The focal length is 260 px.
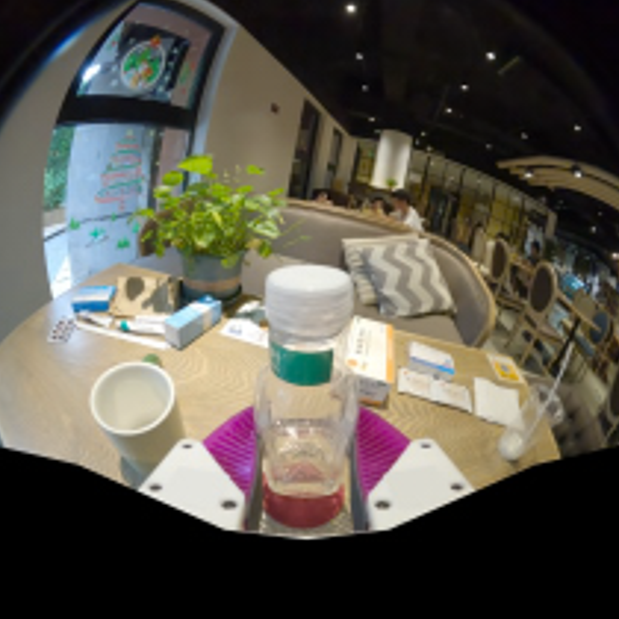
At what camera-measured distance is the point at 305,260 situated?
1.439 metres

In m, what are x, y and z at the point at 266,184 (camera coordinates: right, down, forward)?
(-0.473, -1.390, 2.601)

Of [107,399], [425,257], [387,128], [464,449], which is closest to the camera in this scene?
[107,399]

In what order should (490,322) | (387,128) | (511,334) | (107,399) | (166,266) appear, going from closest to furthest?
1. (107,399)
2. (490,322)
3. (166,266)
4. (511,334)
5. (387,128)

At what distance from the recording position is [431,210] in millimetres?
5240

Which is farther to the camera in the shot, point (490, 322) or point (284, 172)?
point (284, 172)

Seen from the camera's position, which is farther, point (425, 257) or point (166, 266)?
point (425, 257)

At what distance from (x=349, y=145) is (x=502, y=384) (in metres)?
6.262

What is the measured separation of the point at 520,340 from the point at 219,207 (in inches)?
131.55

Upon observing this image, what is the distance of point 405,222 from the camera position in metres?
2.465

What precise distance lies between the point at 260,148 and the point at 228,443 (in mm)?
2725

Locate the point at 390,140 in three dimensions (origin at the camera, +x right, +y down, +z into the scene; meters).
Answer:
(1.611, -3.334, 4.089)

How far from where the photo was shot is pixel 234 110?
5.085 feet

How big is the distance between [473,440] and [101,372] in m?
0.566

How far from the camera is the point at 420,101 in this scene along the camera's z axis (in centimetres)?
285.8

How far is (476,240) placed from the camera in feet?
10.203

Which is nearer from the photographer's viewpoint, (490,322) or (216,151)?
(490,322)

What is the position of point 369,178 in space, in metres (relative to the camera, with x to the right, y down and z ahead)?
(1.448, -3.119, 5.467)

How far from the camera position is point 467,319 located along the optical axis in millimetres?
1034

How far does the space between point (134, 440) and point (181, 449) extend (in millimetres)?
106

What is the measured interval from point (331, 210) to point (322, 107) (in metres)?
3.596

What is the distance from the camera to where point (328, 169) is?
4.947 m

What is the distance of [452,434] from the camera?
304 millimetres
